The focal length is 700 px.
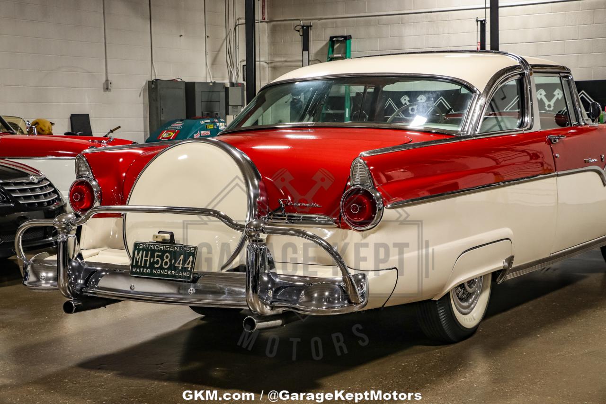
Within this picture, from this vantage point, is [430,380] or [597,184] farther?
[597,184]

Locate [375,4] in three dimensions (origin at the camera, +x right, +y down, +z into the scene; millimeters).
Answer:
(1691, -4593, 16188)

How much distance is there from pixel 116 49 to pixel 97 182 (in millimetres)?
11087

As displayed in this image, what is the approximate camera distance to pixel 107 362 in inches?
146

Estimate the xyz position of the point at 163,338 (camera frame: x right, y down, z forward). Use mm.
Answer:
(-826, 810, 4121)

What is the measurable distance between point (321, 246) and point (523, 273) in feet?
5.64

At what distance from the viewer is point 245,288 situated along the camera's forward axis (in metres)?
3.06

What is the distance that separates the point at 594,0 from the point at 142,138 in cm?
977

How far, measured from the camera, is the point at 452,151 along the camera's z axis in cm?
344

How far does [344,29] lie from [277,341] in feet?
44.6

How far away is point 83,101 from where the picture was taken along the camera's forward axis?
44.7 feet

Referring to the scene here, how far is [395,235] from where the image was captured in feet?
10.1

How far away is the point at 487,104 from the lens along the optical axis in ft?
13.0

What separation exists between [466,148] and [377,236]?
2.70 feet

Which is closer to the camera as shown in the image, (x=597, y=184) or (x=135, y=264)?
(x=135, y=264)

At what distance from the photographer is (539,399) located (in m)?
3.09

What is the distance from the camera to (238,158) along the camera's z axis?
129 inches

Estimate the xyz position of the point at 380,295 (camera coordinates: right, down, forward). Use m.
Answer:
(0.34, 0.42, 3.09)

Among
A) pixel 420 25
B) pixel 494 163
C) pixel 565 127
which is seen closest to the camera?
pixel 494 163

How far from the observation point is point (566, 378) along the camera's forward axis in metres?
3.35

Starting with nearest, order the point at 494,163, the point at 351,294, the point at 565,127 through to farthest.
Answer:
the point at 351,294
the point at 494,163
the point at 565,127

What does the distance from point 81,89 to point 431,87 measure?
35.7ft
